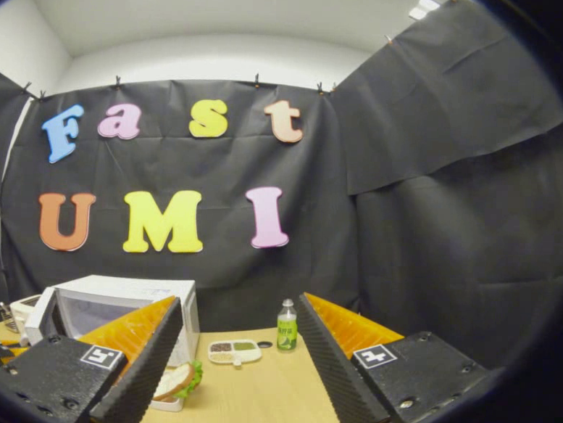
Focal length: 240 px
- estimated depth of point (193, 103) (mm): 1067
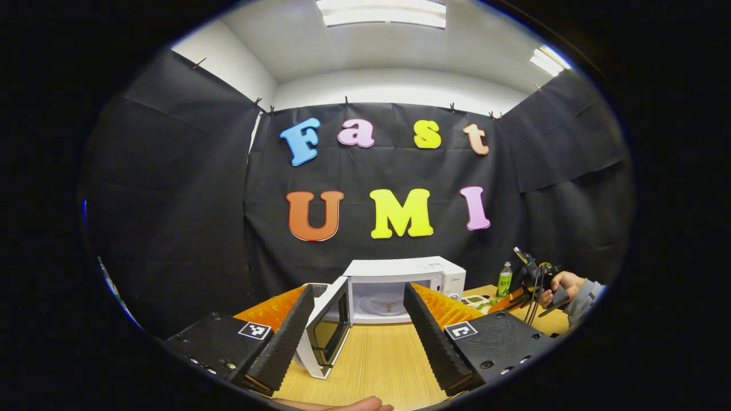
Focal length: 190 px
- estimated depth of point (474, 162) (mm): 982
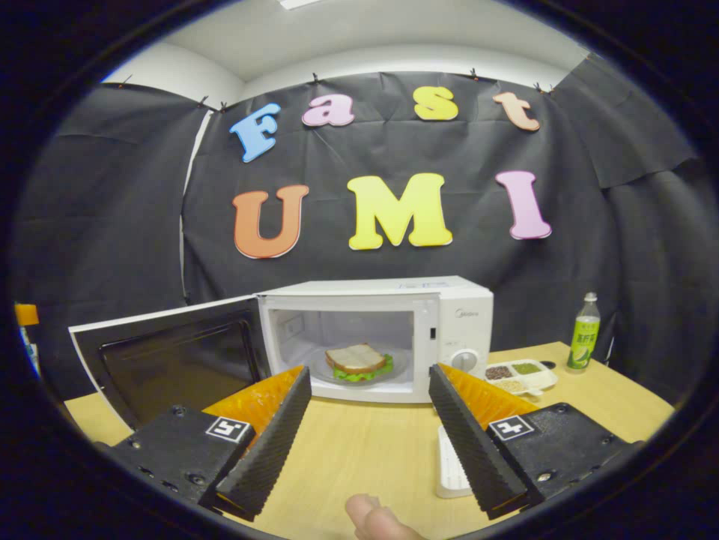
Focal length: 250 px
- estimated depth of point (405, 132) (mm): 821
